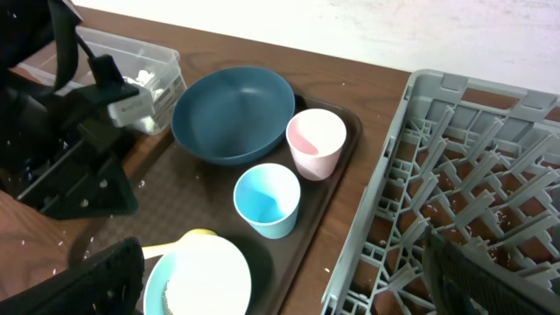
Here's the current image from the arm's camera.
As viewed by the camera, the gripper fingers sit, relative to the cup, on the right.
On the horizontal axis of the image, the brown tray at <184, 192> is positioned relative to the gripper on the left.
